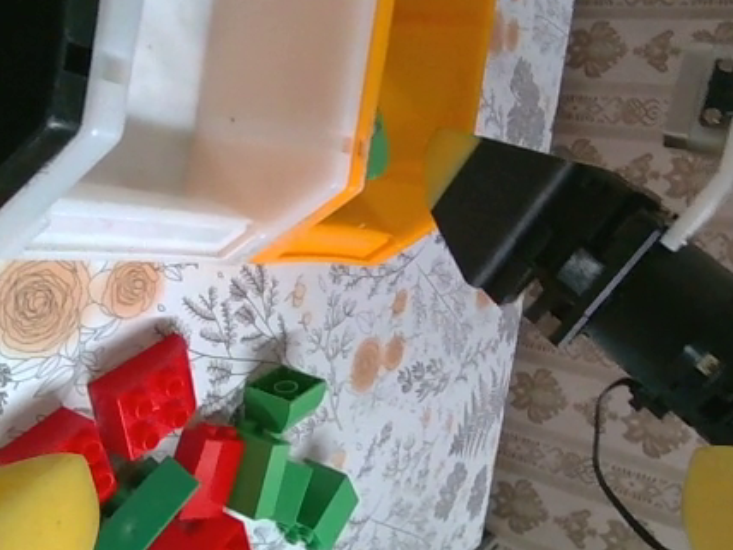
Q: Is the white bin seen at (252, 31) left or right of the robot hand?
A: Left.
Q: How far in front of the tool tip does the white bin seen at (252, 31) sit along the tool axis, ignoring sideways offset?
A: Around 0.233 m.
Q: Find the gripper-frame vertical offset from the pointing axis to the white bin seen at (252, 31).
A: Up 0.025 m.
